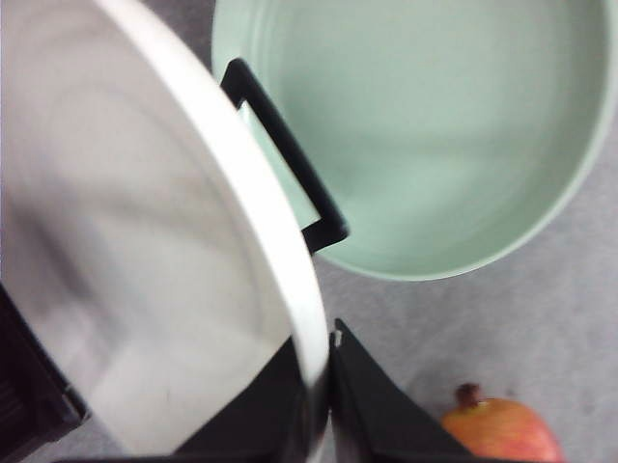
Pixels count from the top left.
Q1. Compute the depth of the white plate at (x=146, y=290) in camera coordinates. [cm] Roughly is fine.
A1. ~17 centimetres

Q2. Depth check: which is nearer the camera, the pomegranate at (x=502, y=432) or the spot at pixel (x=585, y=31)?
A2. the spot at pixel (x=585, y=31)

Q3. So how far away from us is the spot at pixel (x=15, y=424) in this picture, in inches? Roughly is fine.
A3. ~8 inches

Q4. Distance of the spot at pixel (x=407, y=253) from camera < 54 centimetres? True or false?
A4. true

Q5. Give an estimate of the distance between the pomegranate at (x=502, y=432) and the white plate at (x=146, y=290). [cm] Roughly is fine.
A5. ~22 centimetres

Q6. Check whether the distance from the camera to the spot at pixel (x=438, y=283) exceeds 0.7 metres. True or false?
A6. false

